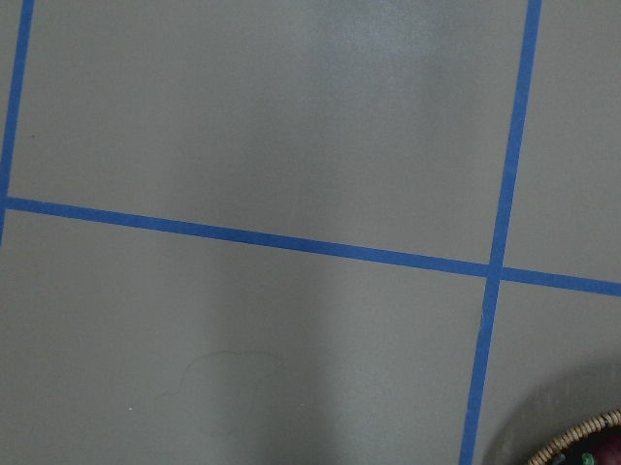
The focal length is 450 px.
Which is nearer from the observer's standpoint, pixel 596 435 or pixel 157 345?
pixel 596 435

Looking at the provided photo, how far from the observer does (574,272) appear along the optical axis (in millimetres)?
335

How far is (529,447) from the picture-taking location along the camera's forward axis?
339mm

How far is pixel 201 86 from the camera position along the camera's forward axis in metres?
0.35

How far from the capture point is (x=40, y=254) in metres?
0.37

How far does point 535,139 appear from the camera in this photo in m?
0.34

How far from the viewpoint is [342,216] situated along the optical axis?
1.140ft

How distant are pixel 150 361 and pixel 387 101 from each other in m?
0.28

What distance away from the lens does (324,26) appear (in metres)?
0.35

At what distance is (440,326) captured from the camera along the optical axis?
34.3 cm

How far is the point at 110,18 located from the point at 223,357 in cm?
28.7

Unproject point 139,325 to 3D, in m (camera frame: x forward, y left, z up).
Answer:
(0.361, 0.138, -0.077)

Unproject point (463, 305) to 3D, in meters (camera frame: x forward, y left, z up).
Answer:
(0.341, -0.116, -0.057)

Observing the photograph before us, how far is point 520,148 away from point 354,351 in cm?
19.9

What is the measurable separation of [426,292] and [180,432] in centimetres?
22.6

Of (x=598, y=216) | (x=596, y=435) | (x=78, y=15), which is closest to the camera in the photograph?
(x=596, y=435)

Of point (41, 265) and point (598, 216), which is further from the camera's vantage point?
point (41, 265)

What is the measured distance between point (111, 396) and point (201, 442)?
0.271 feet

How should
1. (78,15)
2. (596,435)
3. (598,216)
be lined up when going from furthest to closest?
(78,15) > (598,216) > (596,435)

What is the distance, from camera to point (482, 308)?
1.117 ft

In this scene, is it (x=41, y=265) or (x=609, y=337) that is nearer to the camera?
(x=609, y=337)

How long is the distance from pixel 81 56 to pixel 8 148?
0.10 meters

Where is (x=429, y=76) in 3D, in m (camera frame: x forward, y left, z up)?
(0.340, -0.090, 0.118)
